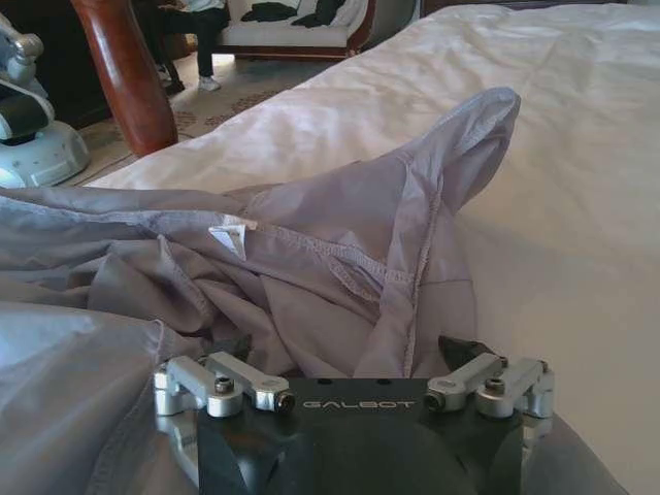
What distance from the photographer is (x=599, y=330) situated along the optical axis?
263mm

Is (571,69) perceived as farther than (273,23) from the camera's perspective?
No

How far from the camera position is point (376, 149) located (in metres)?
0.496

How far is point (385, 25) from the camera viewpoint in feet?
9.296

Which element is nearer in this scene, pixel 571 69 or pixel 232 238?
pixel 232 238

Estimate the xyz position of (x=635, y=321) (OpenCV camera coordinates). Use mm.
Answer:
(207, 47, 266)

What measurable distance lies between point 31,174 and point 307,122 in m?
1.922

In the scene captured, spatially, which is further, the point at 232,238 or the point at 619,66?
the point at 619,66

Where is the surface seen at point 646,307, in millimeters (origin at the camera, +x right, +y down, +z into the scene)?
(220, 39, 274)

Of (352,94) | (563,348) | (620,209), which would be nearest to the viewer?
(563,348)

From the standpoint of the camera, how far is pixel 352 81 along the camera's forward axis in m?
0.738

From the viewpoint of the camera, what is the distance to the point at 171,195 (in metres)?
0.322

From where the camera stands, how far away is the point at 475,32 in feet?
3.467

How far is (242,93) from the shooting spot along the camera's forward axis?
3.135 m

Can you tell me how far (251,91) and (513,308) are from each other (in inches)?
127.63

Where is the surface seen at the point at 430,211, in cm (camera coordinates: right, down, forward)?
(6.8, -2.5, 26.1)

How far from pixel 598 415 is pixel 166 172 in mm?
475

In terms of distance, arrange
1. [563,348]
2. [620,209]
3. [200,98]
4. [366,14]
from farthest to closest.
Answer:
[200,98] → [366,14] → [620,209] → [563,348]

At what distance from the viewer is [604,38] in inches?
34.19

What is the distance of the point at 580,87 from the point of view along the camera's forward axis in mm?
617

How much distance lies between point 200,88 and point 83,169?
5.177ft

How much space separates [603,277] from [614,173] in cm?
17.5

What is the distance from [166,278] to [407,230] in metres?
0.157
